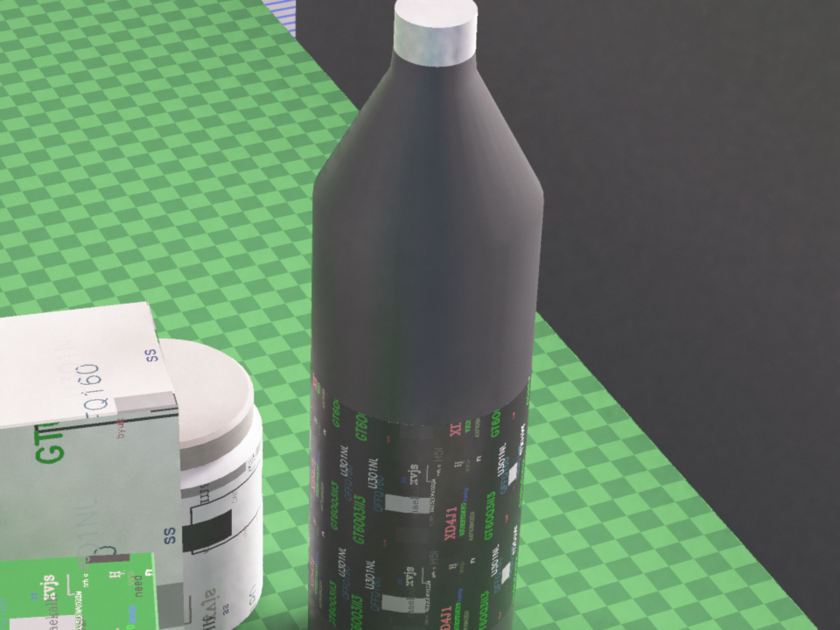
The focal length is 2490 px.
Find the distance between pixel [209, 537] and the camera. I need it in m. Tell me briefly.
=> About 1.038 m.
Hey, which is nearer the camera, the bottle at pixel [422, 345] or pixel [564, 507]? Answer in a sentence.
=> The bottle at pixel [422, 345] is the nearer one.
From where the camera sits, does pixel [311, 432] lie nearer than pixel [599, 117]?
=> Yes.
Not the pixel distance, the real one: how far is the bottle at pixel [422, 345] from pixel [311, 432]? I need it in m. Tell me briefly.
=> Somewhere around 0.090 m.
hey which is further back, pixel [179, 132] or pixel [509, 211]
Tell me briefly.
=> Pixel [179, 132], by depth.
